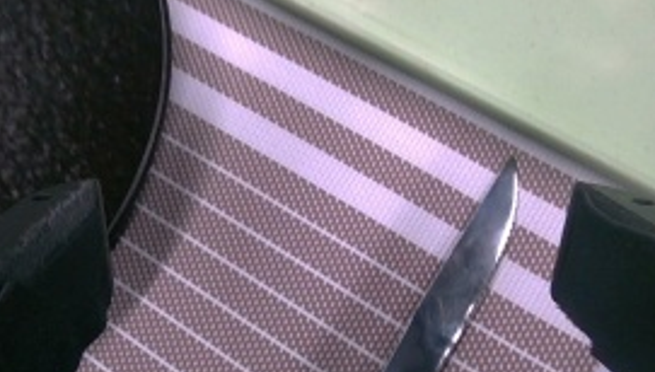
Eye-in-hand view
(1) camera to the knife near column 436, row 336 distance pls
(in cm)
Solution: 15.9 cm
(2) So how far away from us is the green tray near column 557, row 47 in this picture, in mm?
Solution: 183 mm
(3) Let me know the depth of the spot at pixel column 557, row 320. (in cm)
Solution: 16.3 cm
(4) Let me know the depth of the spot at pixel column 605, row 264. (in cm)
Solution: 8.7 cm
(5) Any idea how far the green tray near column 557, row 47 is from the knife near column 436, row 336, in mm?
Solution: 105 mm
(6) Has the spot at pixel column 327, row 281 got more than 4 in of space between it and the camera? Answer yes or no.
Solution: yes
